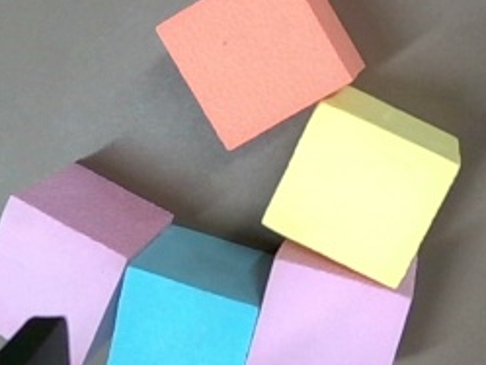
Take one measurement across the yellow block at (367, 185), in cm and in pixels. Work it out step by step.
Real size ≈ 6.2 cm
Endpoints: (295, 150), (433, 218)
Size in pixels = sqrt((433 - 295)^2 + (218 - 150)^2) = 154 px
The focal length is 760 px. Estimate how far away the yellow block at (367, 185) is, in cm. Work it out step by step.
Distance = focal length * real size / size in pixels = 760 * 6.2 / 154 = 30.6 cm
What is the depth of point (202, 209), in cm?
37.9
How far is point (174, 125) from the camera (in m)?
0.375
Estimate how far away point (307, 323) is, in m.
0.316
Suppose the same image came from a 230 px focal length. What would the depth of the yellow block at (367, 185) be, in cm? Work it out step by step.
Distance = focal length * real size / size in pixels = 230 * 6.2 / 154 = 9.3 cm
